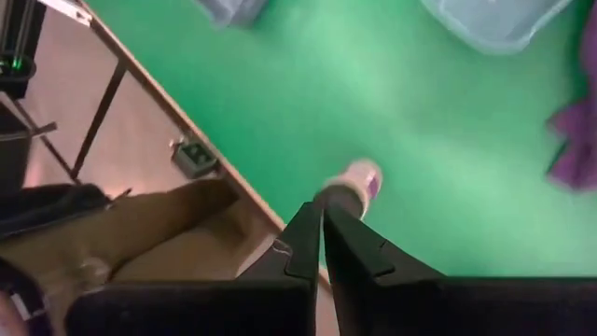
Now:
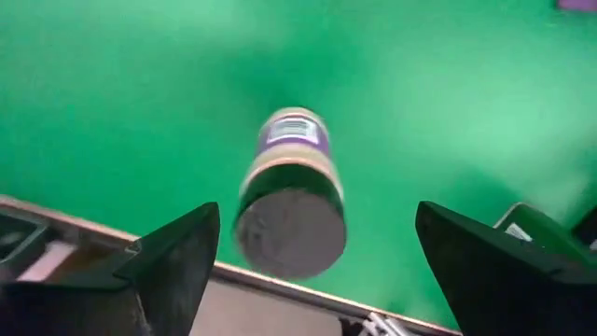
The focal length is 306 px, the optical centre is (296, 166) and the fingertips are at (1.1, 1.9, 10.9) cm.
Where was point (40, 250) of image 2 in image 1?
[207, 171]
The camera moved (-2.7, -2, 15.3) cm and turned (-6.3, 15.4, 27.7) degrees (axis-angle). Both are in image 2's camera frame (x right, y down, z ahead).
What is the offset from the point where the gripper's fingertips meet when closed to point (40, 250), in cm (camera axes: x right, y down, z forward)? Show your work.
Same point in image 1: (207, 171)
Lens distortion: small
Corrected for the turn = (207, 171) rotated by (6.3, -15.4, -27.7) degrees = (118, 204)
Disparity in x = 118 − 40 = 78 px
Pixels from centre = 118 − 296 = -178 px
Depth = (focal length × move right − pixels from centre × move ahead) / disparity = (306 × (-2.7) − (-178) × 15.3) / 78 = (-826.2 − (-2723.4)) / 78 = 1897.2 / 78 = 24.3 cm
Right of the camera ≈ -20.7 cm
Down from the camera ≈ 6.7 cm
Offset = (right, down, depth) − fingertips = (-20.7, 6.7, 24.3) − (1.1, 1.9, 10.9) = (-21.8, 4.8, 13.4) cm
Would closing now pinch that exact spot? no
